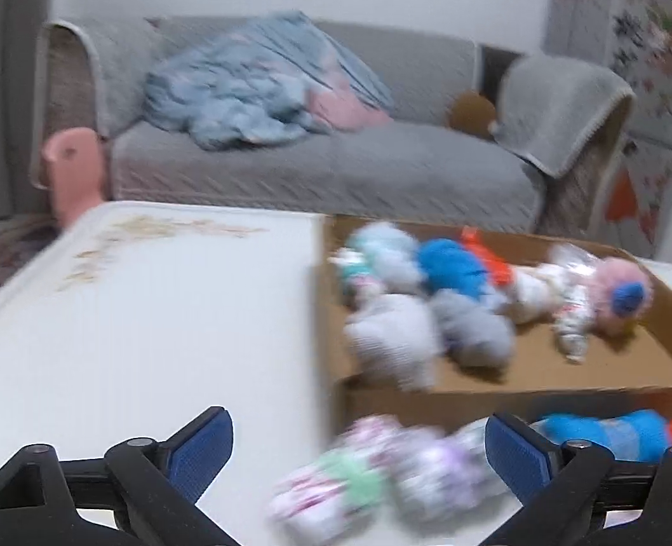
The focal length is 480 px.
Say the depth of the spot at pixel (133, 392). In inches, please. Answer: Roughly 10.4 in from the viewpoint.
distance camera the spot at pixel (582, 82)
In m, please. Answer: 1.091 m, roughly.
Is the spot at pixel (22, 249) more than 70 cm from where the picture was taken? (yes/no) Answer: Yes
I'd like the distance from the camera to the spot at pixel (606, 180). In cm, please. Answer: The spot at pixel (606, 180) sits about 121.8 cm away.
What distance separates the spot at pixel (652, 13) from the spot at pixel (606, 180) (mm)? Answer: Around 652 mm.
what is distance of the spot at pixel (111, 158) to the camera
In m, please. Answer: I'd estimate 1.108 m.
